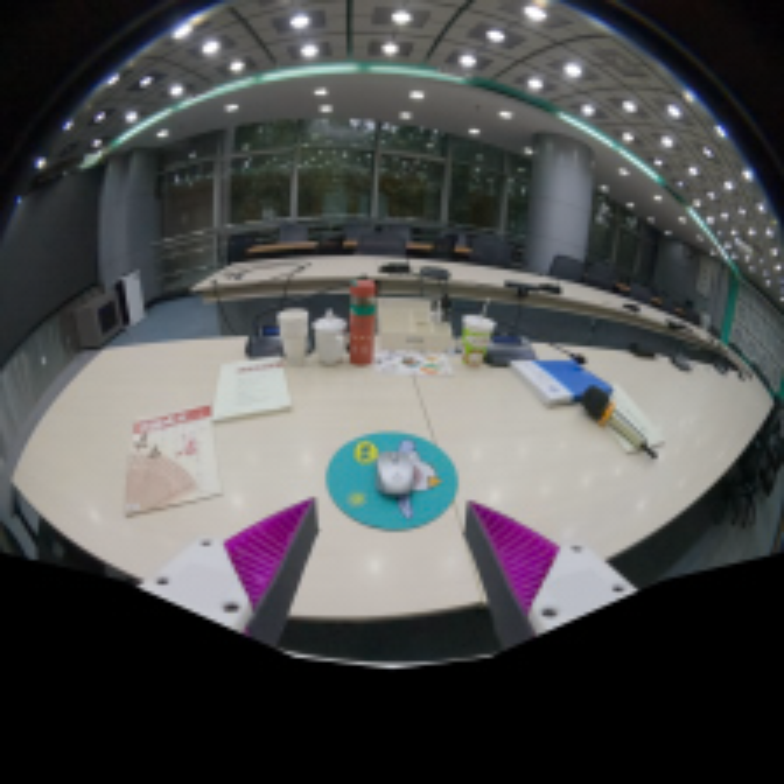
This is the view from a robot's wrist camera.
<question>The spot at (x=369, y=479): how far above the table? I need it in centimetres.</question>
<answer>0.0</answer>
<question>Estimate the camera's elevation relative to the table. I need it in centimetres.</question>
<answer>39.4</answer>
